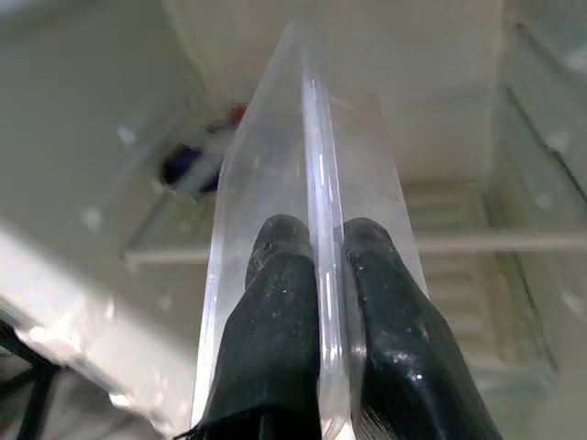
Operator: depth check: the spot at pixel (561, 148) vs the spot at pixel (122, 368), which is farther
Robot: the spot at pixel (122, 368)
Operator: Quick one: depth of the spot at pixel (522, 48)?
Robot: Maybe 33.3cm.
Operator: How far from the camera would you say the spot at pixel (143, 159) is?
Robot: I'd estimate 37.1cm.
